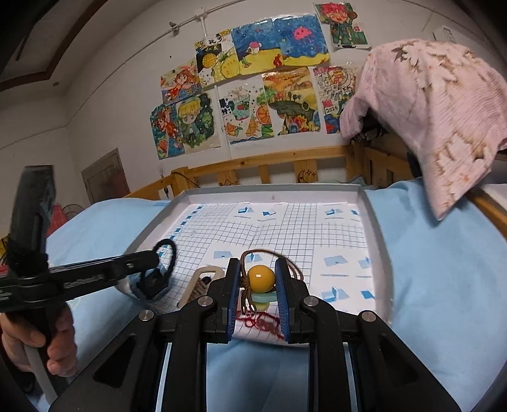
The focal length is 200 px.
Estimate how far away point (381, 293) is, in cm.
14.7
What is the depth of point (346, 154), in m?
0.875
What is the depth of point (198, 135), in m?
1.080
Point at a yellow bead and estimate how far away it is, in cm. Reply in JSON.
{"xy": [261, 276], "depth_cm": 11.1}
